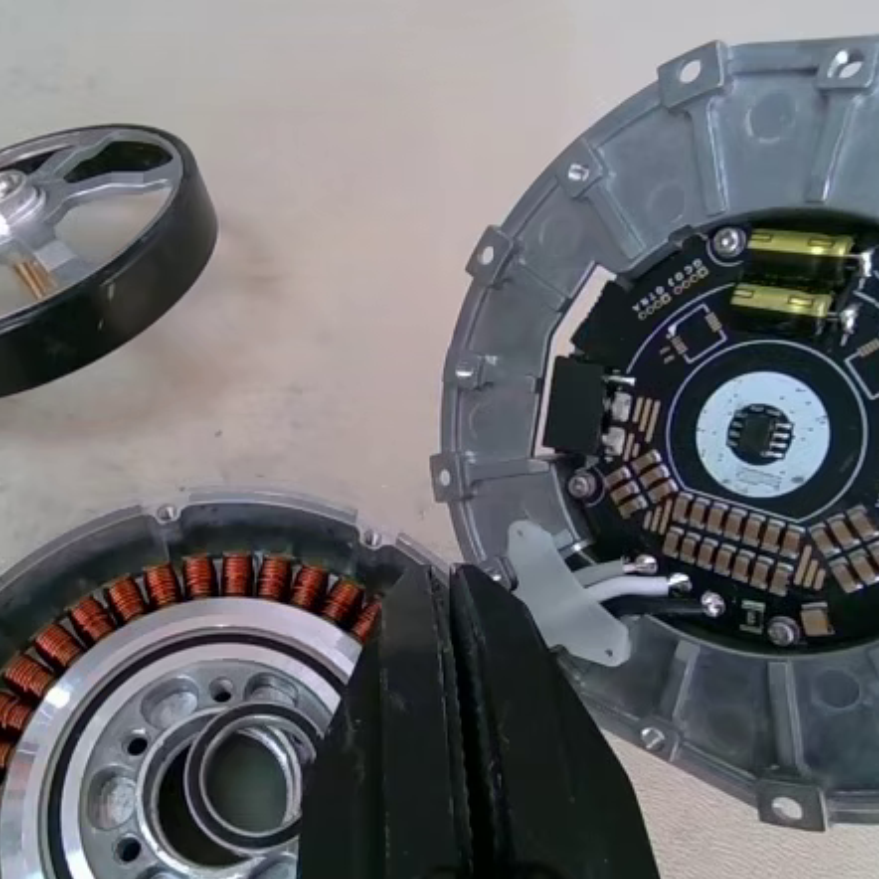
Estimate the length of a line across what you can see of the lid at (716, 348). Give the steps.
True size ≈ 9.0 cm
Edges: (716, 44), (716, 784)
Size in pixels = 784 − 44 = 740 px
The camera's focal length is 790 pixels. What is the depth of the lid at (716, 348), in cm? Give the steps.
Distance from the camera = focal length × true size / size in pixels = 790 × 9.0 / 740 = 9.6 cm
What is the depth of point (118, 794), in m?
0.111
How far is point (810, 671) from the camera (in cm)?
9.2
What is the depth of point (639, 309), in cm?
10.6
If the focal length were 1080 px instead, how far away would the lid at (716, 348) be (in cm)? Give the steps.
Distance from the camera = focal length × true size / size in pixels = 1080 × 9.0 / 740 = 13.1 cm
